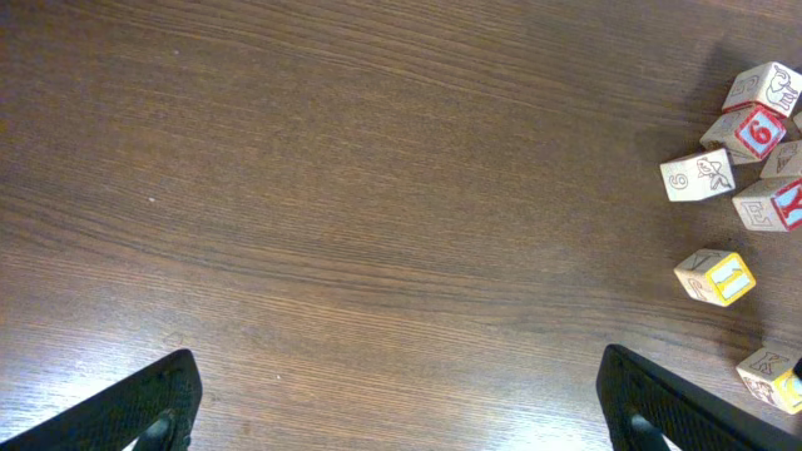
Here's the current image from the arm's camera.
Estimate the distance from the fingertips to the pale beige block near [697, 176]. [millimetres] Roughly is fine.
296 millimetres

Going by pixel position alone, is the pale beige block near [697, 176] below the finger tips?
no

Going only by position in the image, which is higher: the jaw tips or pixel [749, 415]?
the jaw tips

